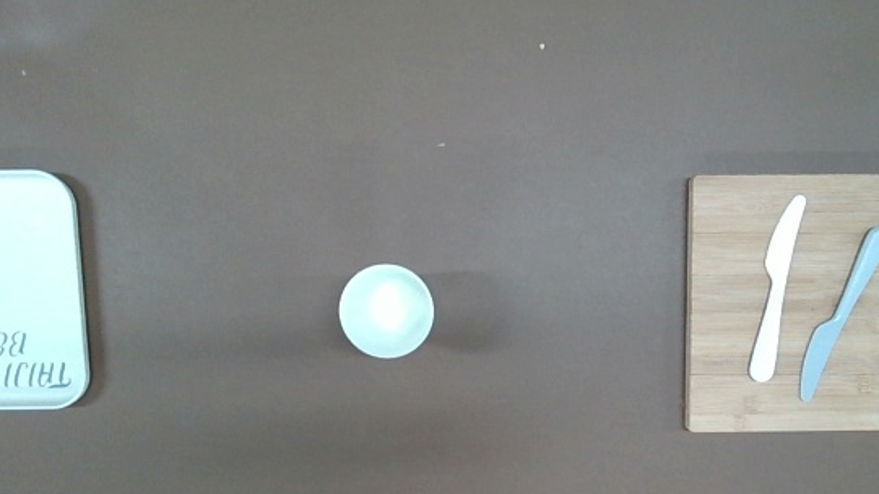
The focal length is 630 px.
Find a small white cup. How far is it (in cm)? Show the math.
Pixel: (384, 303)
Edges: (338, 312), (433, 312)
Size in pixels = 433 - 338 = 95 px
Actual size: about 7.6 cm
Depth = focal length * actual size / size in pixels = 630 * 7.6 / 95 = 50.4 cm
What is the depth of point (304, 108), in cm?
57.0
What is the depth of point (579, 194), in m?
0.58
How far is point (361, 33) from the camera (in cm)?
56.5
